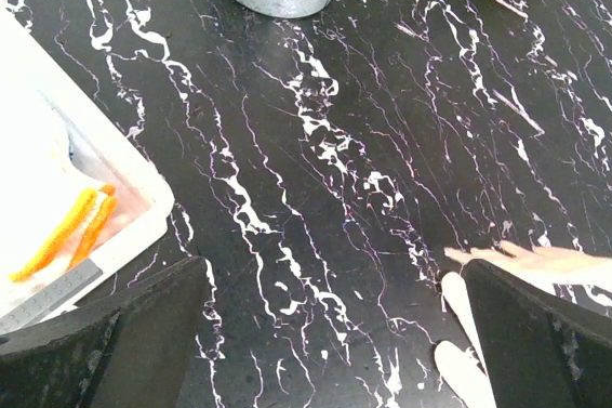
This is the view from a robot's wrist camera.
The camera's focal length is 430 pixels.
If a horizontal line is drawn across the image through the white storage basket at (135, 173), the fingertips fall below it.
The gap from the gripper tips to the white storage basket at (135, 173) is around 20.3 cm.
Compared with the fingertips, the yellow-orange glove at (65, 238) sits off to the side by 20.6 cm left.
